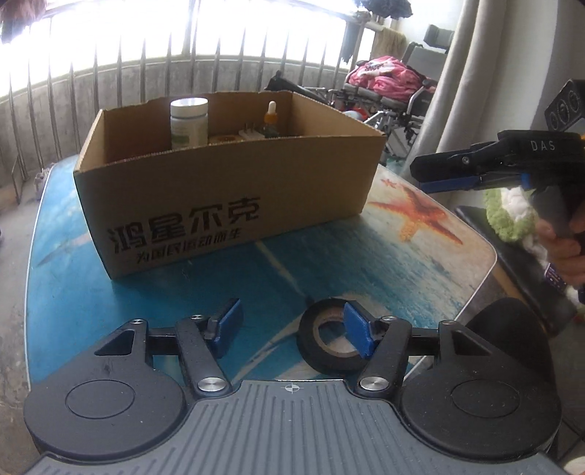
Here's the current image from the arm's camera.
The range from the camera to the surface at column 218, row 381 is 6.0 cm.
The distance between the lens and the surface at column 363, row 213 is 33.8 cm.
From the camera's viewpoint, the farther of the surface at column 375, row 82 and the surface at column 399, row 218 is the surface at column 375, row 82.
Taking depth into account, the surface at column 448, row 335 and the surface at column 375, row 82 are 134.7 cm apart.
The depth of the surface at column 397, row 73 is 106.0 cm.
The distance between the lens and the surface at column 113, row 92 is 111.6 cm.
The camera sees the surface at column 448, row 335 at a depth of 7.8 cm.
